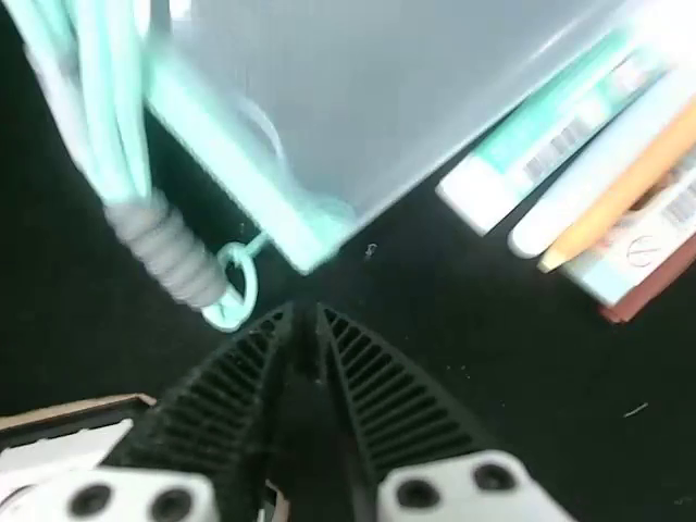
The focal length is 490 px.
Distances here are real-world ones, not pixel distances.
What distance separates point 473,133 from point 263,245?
0.242ft

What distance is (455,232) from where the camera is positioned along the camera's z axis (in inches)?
6.28

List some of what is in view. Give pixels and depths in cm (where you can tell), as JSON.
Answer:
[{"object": "pouch", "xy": [413, 98], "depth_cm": 15.1}, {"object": "small ring", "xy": [234, 291]}, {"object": "stationery", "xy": [593, 179], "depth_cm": 14.3}]

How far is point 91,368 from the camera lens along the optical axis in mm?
175

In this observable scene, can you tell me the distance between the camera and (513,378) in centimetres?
17.6

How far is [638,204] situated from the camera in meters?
0.146

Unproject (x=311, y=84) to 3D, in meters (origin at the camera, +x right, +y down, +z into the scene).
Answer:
(-0.014, -0.054, 0.150)

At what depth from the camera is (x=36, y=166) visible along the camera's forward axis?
154 mm

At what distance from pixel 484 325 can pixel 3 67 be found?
171 millimetres

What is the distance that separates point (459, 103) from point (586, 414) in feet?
0.399

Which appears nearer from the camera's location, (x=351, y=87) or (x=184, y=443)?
(x=184, y=443)

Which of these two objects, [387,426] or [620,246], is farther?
[620,246]

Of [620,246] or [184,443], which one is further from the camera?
[620,246]

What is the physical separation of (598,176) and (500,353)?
6.8cm

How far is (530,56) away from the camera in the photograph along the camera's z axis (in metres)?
0.146

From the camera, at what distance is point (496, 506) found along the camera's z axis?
0.073 m

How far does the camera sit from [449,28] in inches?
5.70

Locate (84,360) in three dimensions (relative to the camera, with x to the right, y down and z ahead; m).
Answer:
(-0.097, 0.035, 0.175)
